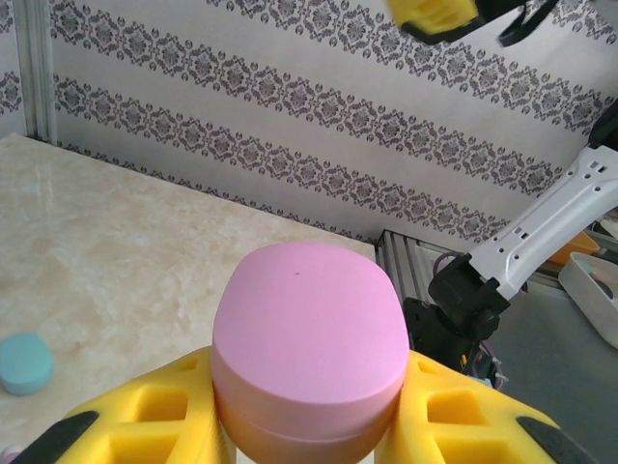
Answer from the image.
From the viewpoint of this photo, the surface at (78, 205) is 58.4 centimetres away.
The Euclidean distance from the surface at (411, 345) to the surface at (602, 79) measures 54.3 centimetres.
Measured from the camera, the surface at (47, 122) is 74.2 centimetres away.
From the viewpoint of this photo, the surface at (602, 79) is 62.2 centimetres away.
